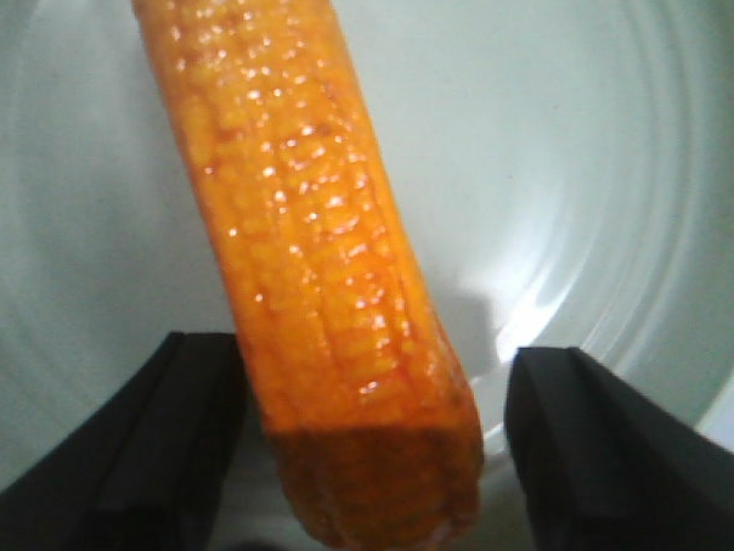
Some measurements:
depth of pixel (232,221): 9.5 centimeters
pixel (205,533) range from camera: 9.3 centimeters
lens-to-pixel (512,287) distance: 14.1 centimeters
distance from pixel (266,3) to pixel (184,146): 2.6 centimeters
